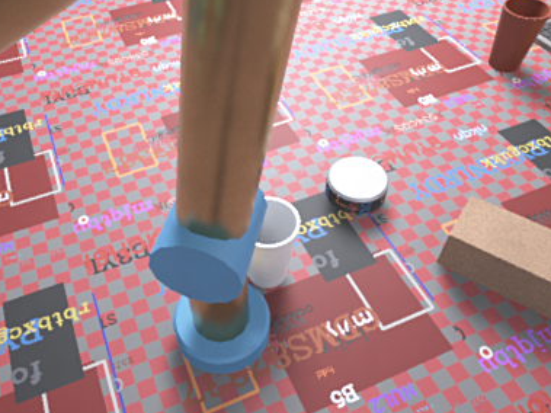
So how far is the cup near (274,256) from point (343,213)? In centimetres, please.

18.2 centimeters

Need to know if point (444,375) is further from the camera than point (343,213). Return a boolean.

false

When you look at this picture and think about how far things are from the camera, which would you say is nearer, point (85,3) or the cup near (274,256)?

the cup near (274,256)

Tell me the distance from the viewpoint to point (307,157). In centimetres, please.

78.4 centimeters

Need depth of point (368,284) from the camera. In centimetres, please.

64.1 centimeters

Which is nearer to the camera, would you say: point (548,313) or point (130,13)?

point (548,313)

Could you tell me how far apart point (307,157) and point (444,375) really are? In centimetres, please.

36.5 centimeters

